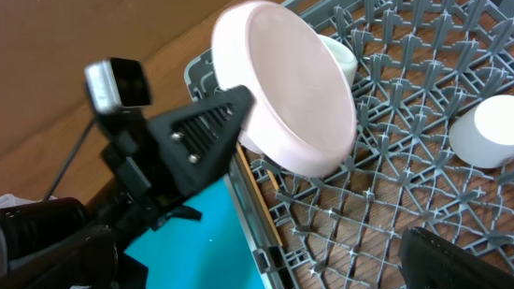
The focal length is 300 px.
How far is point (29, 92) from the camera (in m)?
0.67
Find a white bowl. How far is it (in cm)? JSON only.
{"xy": [274, 58], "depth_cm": 25.5}
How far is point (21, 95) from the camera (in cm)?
66.4
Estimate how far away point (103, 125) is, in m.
0.24
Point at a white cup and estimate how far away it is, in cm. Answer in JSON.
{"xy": [496, 128], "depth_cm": 32.7}
